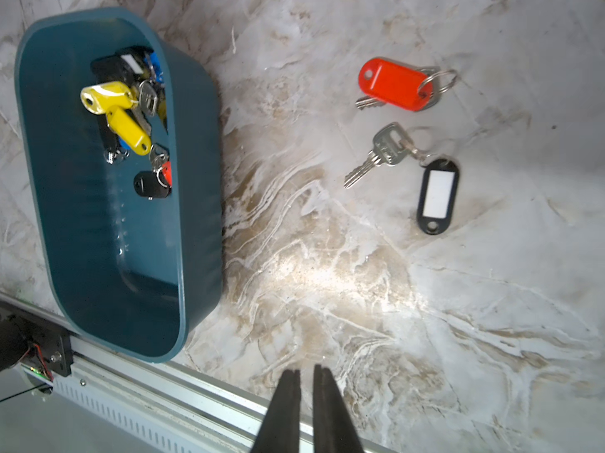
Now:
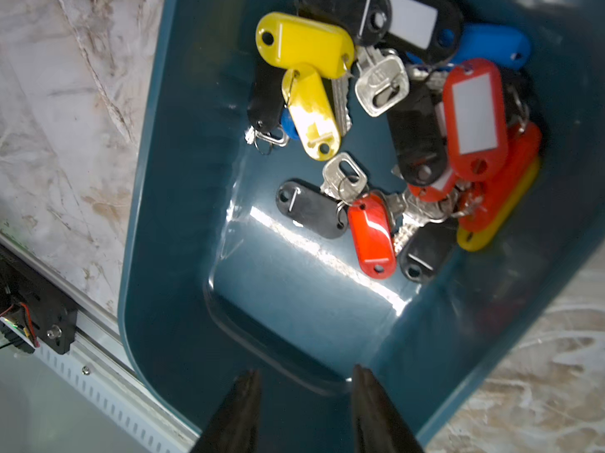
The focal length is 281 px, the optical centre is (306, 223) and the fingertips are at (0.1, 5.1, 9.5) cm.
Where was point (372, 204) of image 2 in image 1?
[167, 163]
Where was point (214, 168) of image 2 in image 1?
[94, 184]
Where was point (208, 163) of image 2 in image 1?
[85, 179]
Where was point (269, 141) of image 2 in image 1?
[121, 157]
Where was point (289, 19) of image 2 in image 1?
[94, 87]
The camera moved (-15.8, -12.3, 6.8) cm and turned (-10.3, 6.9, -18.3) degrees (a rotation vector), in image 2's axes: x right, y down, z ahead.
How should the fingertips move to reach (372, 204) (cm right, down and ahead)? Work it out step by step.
Same point in image 1: (167, 163)
Lens distortion: small
Without the rotation = (167, 163) rotated by (10.3, -6.9, 18.3) degrees = (149, 48)
Parallax in x = 149 − 372 = -223 px
Pixels from centre = 149 − 306 = -157 px
Depth = (focal length × move right − pixels from centre × move ahead) ÷ parallax = (281 × (-15.8) − (-157) × 6.8) ÷ (-223) = (-4439.8 − (-1067.6)) ÷ (-223) = -3372.2 ÷ (-223) = 15.1 cm
Right of the camera = (x − centre x) × depth ÷ focal length = (372 − 306) × 15.1 ÷ 281 = 3.5 cm
Down from the camera = (y − centre y) × depth ÷ focal length = (204 − 223) × 15.1 ÷ 281 = -1.0 cm
From the fingertips = (right, down, depth) − fingertips = (3.5, -1.0, 15.1) − (0.1, 5.1, 9.5) = (3.4, -6.1, 5.6) cm
Would the fingertips close on that exact spot? no
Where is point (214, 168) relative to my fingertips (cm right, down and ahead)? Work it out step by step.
Same point in image 1: (94, 184)
Lens distortion: small
Without the rotation = (94, 184) rotated by (10.3, -6.9, 18.3) degrees = (55, 40)
Parallax in x = 55 − 214 = -159 px
Pixels from centre = 55 − 306 = -251 px
Depth = (focal length × move right − pixels from centre × move ahead) ÷ parallax = (281 × (-15.8) − (-251) × 6.8) ÷ (-159) = (-4439.8 − (-1706.8)) ÷ (-159) = -2733 ÷ (-159) = 17.2 cm
Right of the camera ≈ -5.6 cm
Down from the camera ≈ -3.1 cm
From the fingertips = (right, down, depth) − fingertips = (-5.6, -3.1, 17.2) − (0.1, 5.1, 9.5) = (-5.7, -8.2, 7.7) cm
Would the fingertips close on that exact spot? no
